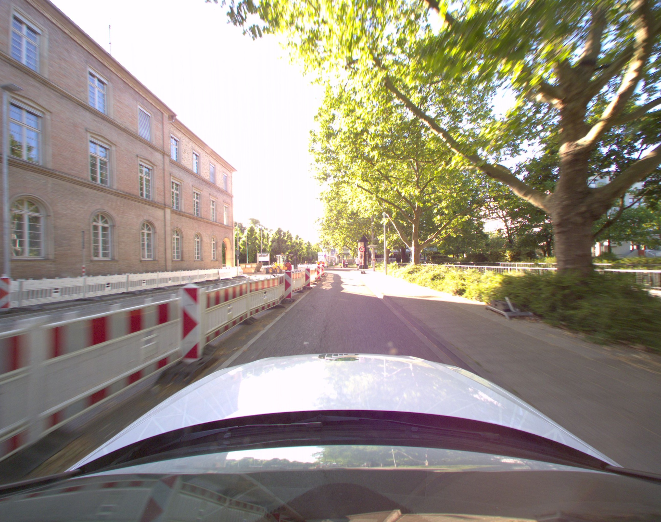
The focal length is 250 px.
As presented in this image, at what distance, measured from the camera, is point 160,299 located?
11.9m

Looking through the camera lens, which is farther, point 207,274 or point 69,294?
point 207,274

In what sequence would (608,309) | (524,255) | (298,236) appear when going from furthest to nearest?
(298,236), (524,255), (608,309)

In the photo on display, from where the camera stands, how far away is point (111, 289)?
12334mm

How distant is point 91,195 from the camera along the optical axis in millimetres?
13626

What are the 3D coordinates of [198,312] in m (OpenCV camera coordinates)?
(-1.99, 0.76, 3.59)

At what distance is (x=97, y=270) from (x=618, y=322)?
796 inches

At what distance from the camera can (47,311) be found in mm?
8960

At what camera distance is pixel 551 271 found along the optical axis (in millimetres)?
5281

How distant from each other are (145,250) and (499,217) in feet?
84.2

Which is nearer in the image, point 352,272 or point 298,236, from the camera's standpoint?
point 352,272

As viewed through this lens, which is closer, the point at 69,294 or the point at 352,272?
the point at 69,294

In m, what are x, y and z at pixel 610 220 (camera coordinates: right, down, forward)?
(16.65, -2.35, 14.96)

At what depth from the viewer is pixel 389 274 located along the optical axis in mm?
22146

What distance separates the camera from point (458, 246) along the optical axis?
2728 cm

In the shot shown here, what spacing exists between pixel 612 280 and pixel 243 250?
2331 inches

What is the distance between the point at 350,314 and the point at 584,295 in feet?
16.6

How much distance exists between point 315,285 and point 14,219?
1400 cm

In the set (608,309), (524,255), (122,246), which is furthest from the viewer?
(122,246)

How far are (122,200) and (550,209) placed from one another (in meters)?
20.9

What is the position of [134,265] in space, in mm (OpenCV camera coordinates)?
(-13190, 416, 16217)

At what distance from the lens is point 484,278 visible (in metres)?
8.47

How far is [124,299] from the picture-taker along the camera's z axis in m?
12.2
